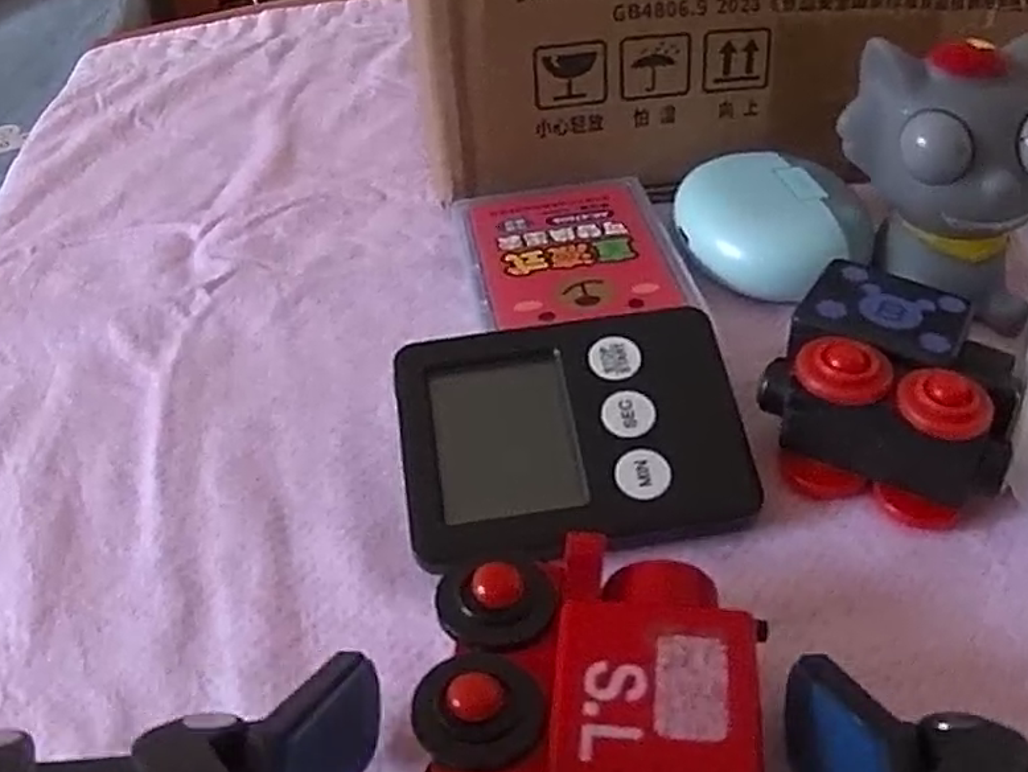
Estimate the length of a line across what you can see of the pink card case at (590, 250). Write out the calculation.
Physical span ≈ 5.2 cm
Opposite edges: (474, 264), (673, 241)
Apparent span = √((673 - 474)² + (264 - 241)²) = 200 px
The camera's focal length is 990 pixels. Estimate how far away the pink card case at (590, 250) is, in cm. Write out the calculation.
Depth = focal length · physical span / apparent span = 990 · 5.2 / 200 = 25.7 cm
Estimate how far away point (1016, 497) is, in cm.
19.1
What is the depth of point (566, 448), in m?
0.194
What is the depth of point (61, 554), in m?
0.191
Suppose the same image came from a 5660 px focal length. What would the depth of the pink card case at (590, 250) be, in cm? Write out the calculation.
Depth = focal length · physical span / apparent span = 5660 · 5.2 / 200 = 147.2 cm
